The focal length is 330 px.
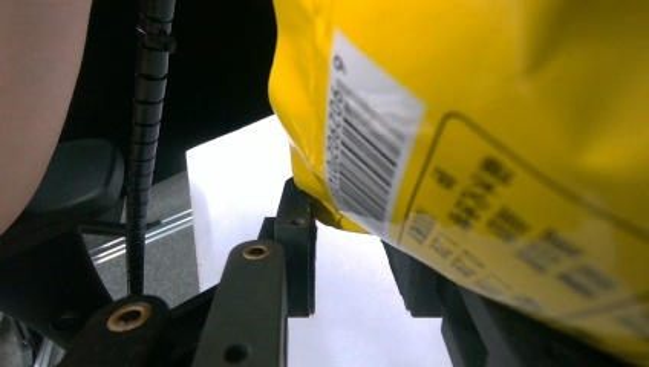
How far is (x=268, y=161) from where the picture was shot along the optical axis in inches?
12.68

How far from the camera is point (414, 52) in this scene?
0.043m

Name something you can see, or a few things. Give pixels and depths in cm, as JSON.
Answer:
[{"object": "bag", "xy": [496, 115], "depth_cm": 4.0}]

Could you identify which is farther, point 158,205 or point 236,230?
point 158,205

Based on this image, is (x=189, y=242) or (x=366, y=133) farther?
(x=189, y=242)

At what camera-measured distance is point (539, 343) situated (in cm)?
5.4

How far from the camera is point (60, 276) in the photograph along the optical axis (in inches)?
10.72

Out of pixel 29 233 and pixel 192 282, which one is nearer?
pixel 29 233

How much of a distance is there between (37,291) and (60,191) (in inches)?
4.35

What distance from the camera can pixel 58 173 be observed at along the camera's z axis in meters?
0.235

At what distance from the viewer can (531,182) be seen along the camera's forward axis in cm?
4.1

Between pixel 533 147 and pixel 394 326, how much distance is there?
18.6 cm

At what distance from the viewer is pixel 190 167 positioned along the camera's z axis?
34.5 centimetres

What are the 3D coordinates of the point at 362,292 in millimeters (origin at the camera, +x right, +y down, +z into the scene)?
(25, 72, 219)

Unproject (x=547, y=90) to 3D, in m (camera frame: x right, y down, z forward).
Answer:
(0.024, -0.010, 0.036)

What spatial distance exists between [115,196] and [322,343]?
0.572 feet

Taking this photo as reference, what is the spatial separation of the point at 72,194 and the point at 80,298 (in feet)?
0.440

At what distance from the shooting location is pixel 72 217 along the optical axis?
8.47 inches
